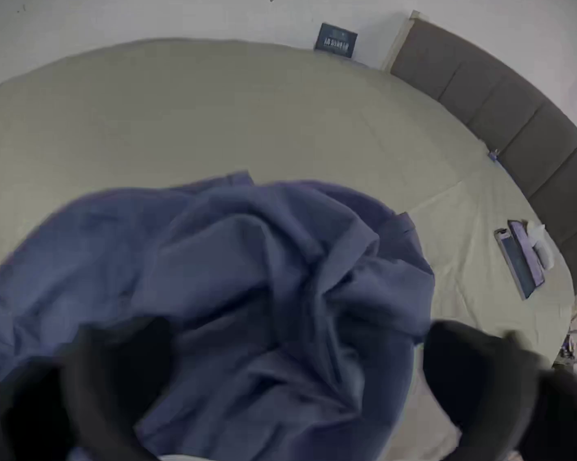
Give the depth of the spot at (252, 57) relative to the camera. I need it in millimetres. Answer in a sentence.
It's 476 mm away.
Are the camera and the spot at (372, 75) separated by more than 310 mm? Return a boolean.
True
Depth to the spot at (195, 151), please. I need it in millimetres. Tell me briefly.
About 230 mm from the camera.
I'd like the distance from the camera to the spot at (235, 165). I need it in millimetres. Tell me briefly.
Around 233 mm.
